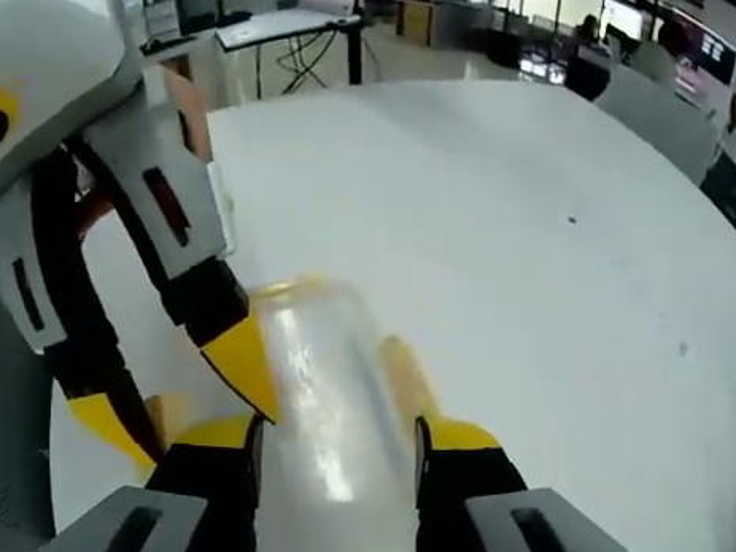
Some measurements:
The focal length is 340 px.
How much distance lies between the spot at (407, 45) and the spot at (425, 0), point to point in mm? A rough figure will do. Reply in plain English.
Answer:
About 881 mm, straight-line.
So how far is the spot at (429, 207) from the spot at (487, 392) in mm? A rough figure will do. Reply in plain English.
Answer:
The distance is about 207 mm.
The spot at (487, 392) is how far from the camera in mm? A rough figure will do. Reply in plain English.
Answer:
226 mm.
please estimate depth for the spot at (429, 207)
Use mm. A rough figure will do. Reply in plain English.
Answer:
359 mm.
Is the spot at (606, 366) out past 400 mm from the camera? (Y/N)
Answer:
N
